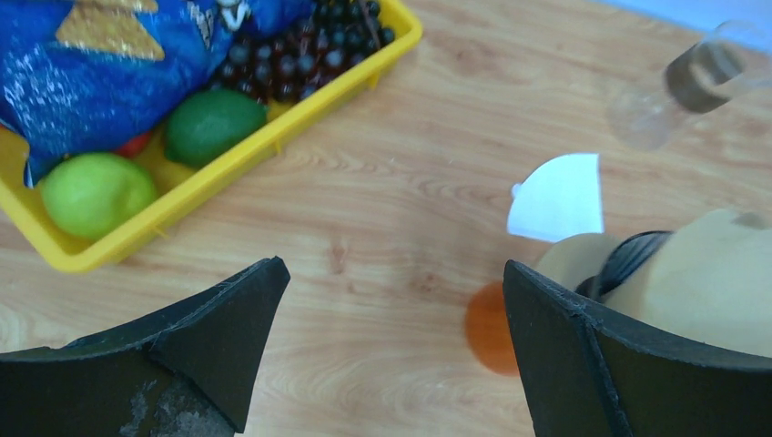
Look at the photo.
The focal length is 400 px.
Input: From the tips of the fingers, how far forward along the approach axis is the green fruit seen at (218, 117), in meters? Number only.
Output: 0.186
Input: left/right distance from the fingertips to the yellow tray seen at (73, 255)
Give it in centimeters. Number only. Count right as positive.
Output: -22.5
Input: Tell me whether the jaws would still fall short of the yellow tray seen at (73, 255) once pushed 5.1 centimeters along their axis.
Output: Yes.
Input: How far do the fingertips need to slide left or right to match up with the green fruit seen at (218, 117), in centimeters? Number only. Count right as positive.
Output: -14.2
